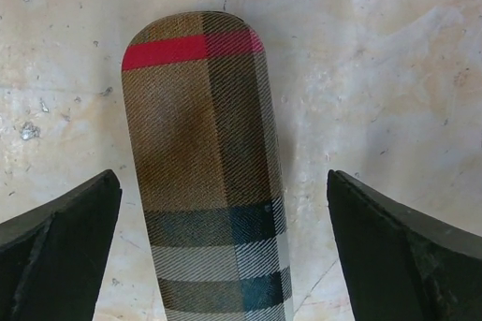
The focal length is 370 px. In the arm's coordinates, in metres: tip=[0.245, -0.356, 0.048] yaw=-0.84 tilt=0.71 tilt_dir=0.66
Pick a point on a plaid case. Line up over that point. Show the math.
Plaid case: pixel (197, 139)
Going straight down, the gripper lands at: (222, 177)
Offset right in the picture ~ -0.010 m
Offset up in the picture ~ 0.017 m
Picture right, in the arm's axes = (cos(yaw), sin(yaw)) = (cos(-0.84), sin(-0.84)) = (0.667, -0.745)
Picture up, in the arm's axes = (-sin(yaw), cos(yaw)) = (0.745, 0.667)
Move = offset right * picture right + offset up * picture up = -0.010 * (0.667, -0.745) + 0.017 * (0.745, 0.667) = (0.006, 0.019) m
New position = tip + move = (0.245, -0.356) + (0.006, 0.019) = (0.251, -0.337) m
Length of the move = sqrt(0.006**2 + 0.019**2) = 0.01992 m
Already lined up (within 0.02 m)? 0.01992 < 0.02, so yes
